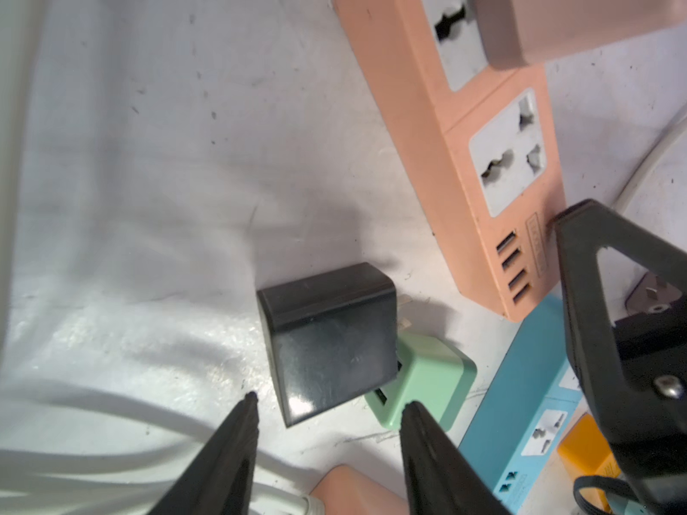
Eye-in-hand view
Prompt: How far away from the viewer does the spot at (294, 196) sit? No need to be exact. Write numbers in words.
Response: one hundred fourteen millimetres

Prompt: Is the spot at (639, 449) more distant from the camera than 50 millimetres?
Response: yes

Prompt: Of the spot at (573, 433) and the spot at (609, 425), which sits deeper in the scene?
Response: the spot at (573, 433)

Prompt: the spot at (512, 20) further from lens than the spot at (293, 141)
Response: no

Prompt: Between the spot at (294, 196) and the spot at (293, 141), how far is it? No need to be exact. Write numbers in words.
Response: nineteen millimetres

Prompt: Is the spot at (661, 401) out past 68 millimetres from the camera?
Response: yes

